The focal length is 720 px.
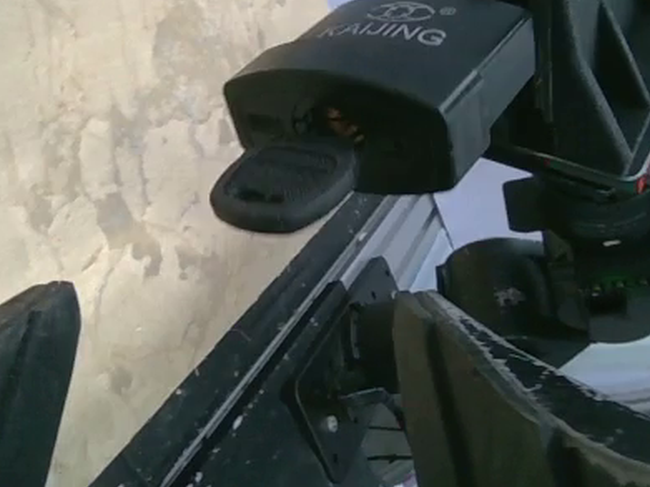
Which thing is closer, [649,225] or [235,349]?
[649,225]

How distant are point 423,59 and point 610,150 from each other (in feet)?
0.292

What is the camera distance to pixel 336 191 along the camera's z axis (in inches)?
5.29

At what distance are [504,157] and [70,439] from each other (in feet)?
0.644

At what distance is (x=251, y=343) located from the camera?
41.1 centimetres

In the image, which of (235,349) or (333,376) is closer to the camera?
(235,349)

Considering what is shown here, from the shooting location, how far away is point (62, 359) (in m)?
0.138

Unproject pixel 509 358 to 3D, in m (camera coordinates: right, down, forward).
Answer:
(0.026, 0.016, 0.106)

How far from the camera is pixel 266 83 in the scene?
5.86 inches

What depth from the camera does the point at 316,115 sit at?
5.80 inches

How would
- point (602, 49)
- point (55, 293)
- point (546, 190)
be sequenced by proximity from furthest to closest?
1. point (546, 190)
2. point (602, 49)
3. point (55, 293)

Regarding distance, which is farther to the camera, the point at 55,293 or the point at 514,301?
the point at 514,301

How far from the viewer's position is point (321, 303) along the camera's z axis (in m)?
0.492

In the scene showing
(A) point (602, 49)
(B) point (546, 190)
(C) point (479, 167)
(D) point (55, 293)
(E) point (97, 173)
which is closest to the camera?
(D) point (55, 293)

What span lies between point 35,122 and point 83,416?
0.128 meters

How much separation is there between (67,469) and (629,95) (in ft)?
0.785

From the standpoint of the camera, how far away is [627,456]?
2.75 inches

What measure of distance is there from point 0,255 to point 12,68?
86mm

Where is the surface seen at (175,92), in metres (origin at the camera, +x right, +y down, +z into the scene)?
(-0.087, -0.088, 0.404)

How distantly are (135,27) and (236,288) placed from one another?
0.518 ft

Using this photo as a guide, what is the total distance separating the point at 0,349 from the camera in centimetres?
10.5

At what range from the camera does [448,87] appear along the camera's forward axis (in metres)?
0.136

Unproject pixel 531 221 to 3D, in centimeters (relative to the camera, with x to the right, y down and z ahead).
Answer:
(9.3, -1.0, 33.4)
